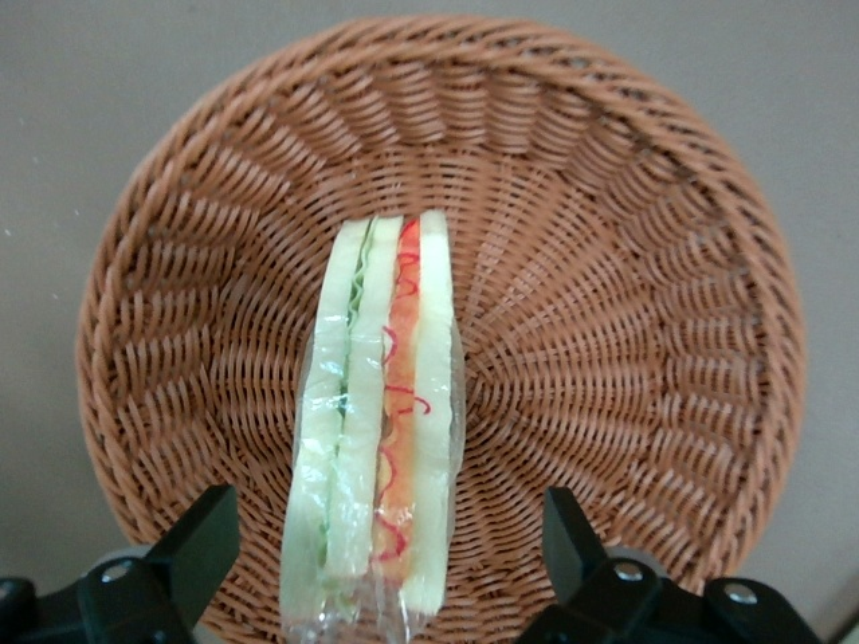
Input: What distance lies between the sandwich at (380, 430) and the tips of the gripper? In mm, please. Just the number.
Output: 21
